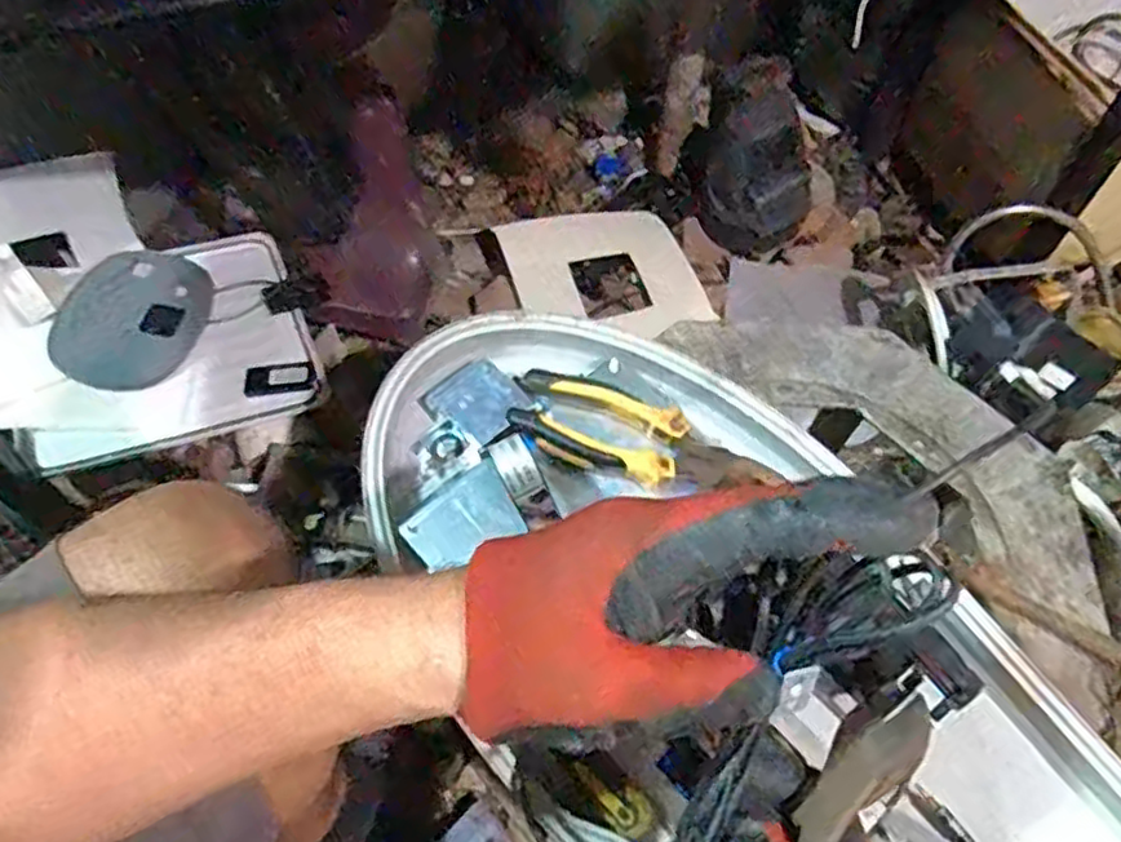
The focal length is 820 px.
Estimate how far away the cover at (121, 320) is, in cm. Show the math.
Edge pixels: (53, 320), (209, 320)
Actual size ≈ 17.6 cm
Apparent size = 209 - 53 = 156 px
Distance = focal length * actual size / apparent size = 820 * 17.6 / 156 = 92.5 cm
